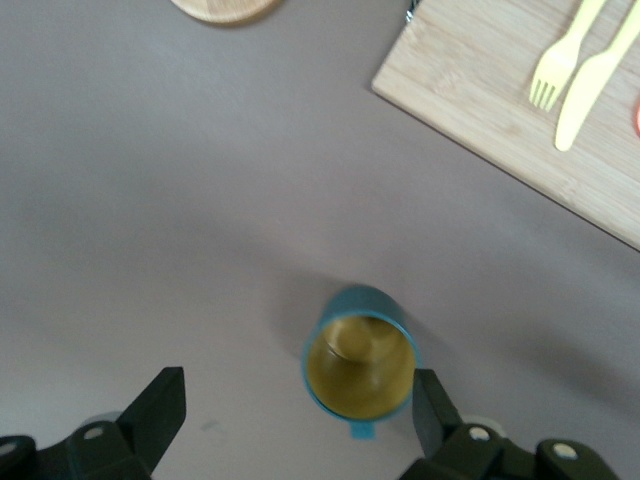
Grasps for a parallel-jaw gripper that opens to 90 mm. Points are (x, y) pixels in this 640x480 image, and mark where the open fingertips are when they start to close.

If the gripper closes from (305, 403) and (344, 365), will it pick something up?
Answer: Yes

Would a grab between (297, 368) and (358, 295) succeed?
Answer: Yes

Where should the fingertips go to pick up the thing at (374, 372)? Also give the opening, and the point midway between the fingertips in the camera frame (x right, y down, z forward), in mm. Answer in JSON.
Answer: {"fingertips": [[291, 371], [330, 341]], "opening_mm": 39, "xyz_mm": [-10, 88, 303]}

